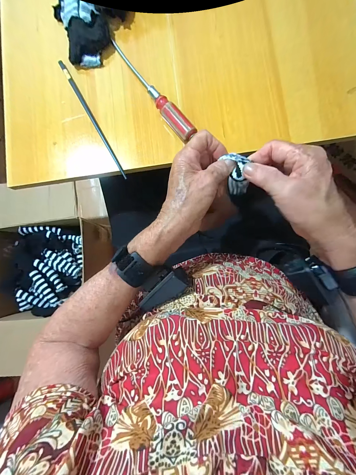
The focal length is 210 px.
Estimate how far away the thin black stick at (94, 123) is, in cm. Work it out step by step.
Opposite edges: (59, 60), (125, 178)
True size across the view ~ 22.2 cm
Apparent size = sqrt((125 - 59)**2 + (178 - 60)**2) = 135 px
Distance = focal length * true size / apparent size = 210 * 22.2 / 135 = 34.5 cm
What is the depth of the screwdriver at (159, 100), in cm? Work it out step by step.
Opposite edges: (111, 41), (192, 136)
True size across the view ~ 19.4 cm
Apparent size = sqrt((192 - 111)**2 + (136 - 41)**2) = 125 px
Distance = focal length * true size / apparent size = 210 * 19.4 / 125 = 32.6 cm
